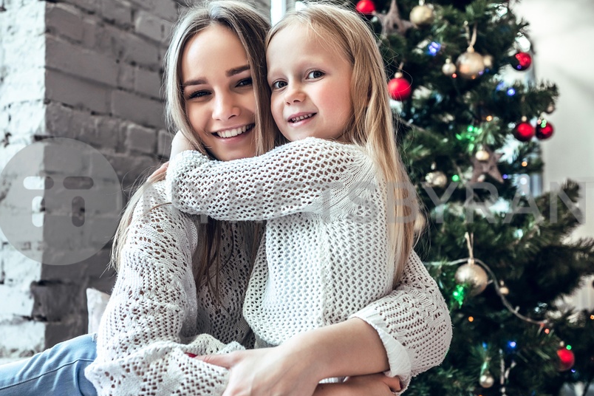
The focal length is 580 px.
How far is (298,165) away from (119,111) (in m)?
1.04

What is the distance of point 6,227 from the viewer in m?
1.54

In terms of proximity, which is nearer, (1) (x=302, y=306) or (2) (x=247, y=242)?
(1) (x=302, y=306)

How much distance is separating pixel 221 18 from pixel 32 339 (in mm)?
987

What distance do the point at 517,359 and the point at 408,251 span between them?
0.85 metres

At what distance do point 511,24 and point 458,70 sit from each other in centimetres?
26

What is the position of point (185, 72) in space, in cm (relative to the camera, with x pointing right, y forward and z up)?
(-22, 113, 25)

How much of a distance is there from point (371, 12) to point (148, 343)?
127 centimetres

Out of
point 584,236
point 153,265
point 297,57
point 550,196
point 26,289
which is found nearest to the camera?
point 153,265

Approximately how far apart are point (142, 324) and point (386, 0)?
1.41 metres

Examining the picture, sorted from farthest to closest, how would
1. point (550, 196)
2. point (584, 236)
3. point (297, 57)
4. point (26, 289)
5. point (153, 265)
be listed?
1. point (584, 236)
2. point (550, 196)
3. point (26, 289)
4. point (297, 57)
5. point (153, 265)

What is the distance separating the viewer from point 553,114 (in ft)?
18.9

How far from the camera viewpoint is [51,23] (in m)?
1.52

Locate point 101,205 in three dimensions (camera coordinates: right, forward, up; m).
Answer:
(-0.57, 1.68, -0.02)

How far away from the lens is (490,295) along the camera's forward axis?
5.78 feet

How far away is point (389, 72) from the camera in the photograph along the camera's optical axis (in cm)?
178

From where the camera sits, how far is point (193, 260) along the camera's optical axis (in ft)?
3.39

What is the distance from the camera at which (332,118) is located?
1.04 meters

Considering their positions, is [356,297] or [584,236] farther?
[584,236]

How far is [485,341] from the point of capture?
1675 millimetres

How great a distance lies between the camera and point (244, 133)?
1113 mm

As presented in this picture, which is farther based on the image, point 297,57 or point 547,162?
point 547,162

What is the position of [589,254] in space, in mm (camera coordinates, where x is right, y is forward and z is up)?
(891, 1765, -172)
